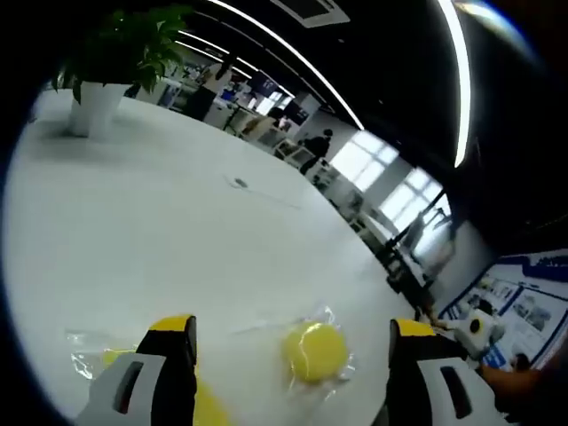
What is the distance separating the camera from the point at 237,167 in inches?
22.19

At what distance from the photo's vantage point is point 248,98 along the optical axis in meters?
2.655

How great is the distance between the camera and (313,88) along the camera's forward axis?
438.9cm

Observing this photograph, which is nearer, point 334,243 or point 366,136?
point 334,243

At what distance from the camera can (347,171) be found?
487.2cm

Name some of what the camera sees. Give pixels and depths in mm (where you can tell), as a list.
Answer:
- plant [97,80]
- round block [315,351]: 178 mm
- squarish block [111,358]

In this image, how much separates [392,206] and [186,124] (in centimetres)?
452.4

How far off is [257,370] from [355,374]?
177 millimetres

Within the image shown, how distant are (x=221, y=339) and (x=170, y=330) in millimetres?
111

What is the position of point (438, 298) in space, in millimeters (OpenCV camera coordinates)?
(3026, 1400, 2864)

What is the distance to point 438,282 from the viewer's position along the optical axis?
2892mm

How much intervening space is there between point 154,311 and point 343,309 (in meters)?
0.335

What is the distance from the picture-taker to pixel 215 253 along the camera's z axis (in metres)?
0.252

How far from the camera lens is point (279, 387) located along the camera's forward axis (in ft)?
0.506

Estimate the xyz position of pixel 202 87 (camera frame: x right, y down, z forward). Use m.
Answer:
(-1.168, -1.851, 1.664)

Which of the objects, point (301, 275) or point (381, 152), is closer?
point (301, 275)

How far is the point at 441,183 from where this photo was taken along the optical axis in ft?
11.057

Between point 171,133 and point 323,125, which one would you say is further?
point 323,125
